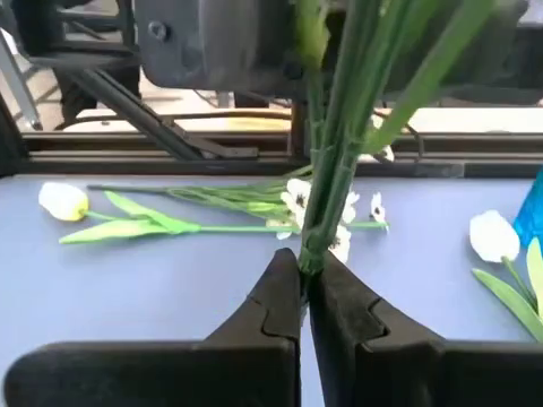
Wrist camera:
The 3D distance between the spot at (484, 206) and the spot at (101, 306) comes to 13.9 inches.
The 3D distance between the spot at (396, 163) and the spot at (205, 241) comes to 8.6 inches.
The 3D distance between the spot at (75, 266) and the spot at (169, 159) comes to 6.0 inches.
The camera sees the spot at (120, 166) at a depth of 16.3 inches.
